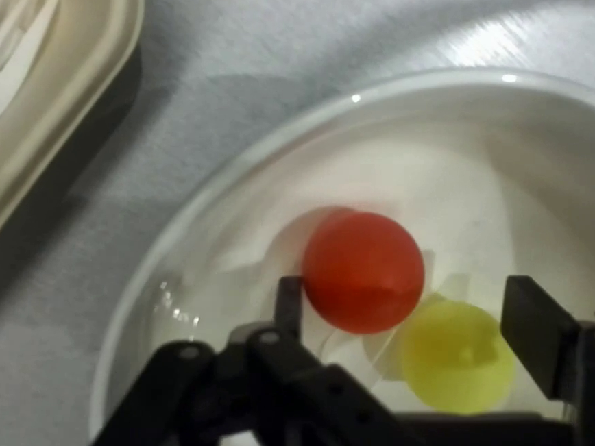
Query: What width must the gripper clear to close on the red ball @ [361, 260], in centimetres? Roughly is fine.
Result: 4 cm
